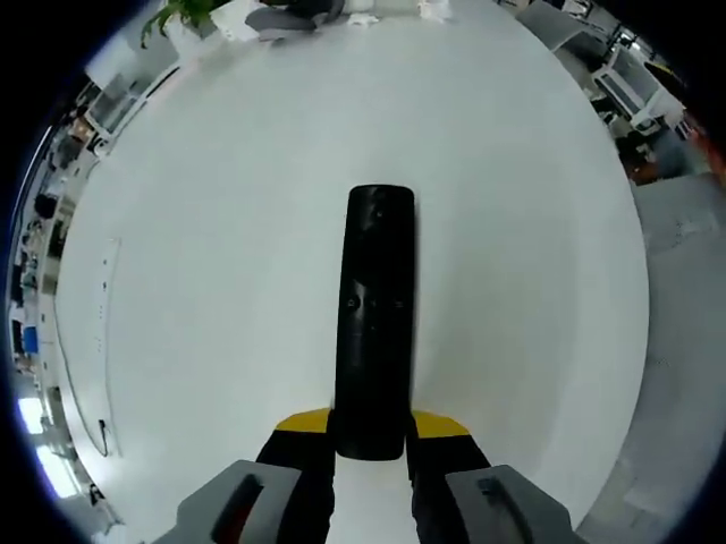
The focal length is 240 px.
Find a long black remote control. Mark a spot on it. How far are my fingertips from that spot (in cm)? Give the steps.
Where the fingertips would meet: at (371, 384), depth ≈ 12.4 cm
Long black remote control: at (371, 413), depth ≈ 10.5 cm
Forward = object depth − fingertip depth = 10.5 − 12.4 = -1.9 cm
Right of the fingertips ≈ 0.0 cm
Down from the fingertips ≈ 0.8 cm
Straight-line distance = √(forward² + right² + down²) = √((-1.9)² + 0.0² + 0.8²) = 2.1 cm
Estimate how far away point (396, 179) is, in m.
0.140
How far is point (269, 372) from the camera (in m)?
0.127
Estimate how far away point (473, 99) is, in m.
0.151
